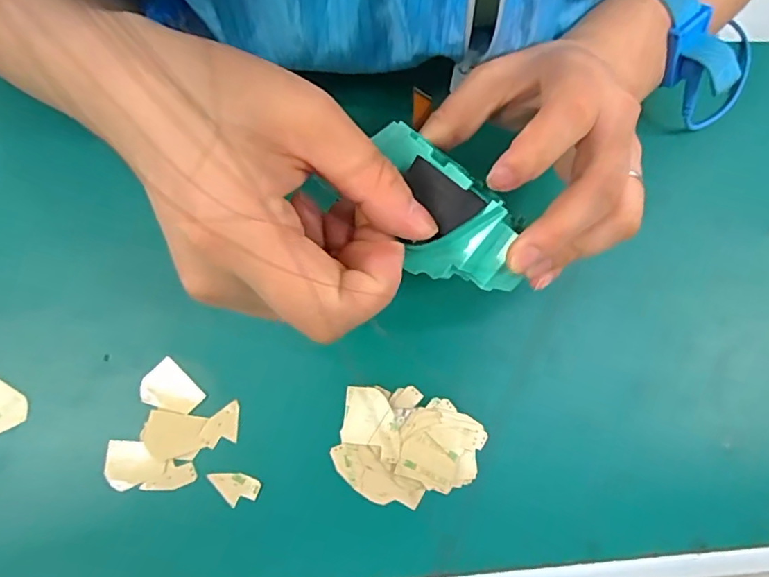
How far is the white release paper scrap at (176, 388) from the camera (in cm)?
28.1
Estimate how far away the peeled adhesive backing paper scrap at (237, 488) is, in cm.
27.8
